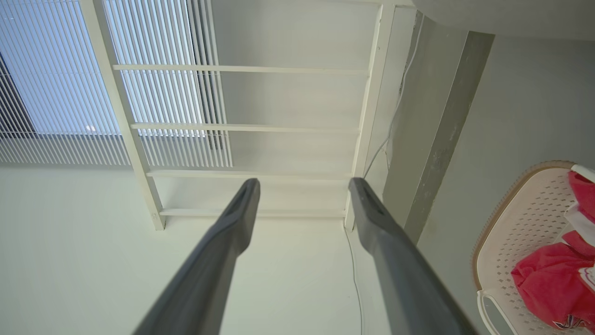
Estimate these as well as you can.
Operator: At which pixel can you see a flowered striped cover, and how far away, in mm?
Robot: I don't see a flowered striped cover.
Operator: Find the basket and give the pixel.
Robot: x=520, y=224
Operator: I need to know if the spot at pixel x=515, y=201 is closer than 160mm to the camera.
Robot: No.
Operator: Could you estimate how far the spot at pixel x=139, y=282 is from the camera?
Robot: 925mm.
